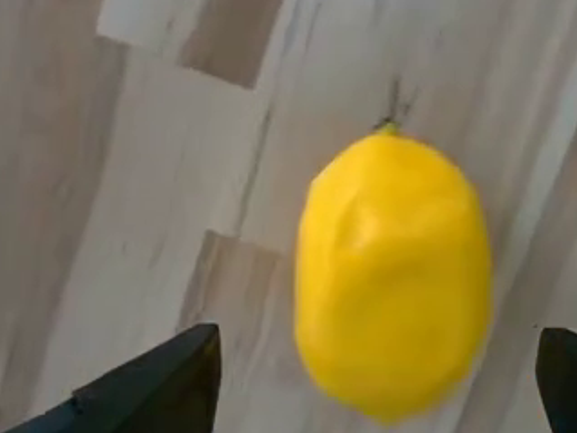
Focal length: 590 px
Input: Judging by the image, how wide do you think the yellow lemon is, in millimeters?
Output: 44
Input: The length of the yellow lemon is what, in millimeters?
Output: 79
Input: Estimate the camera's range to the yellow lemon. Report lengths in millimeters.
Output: 123
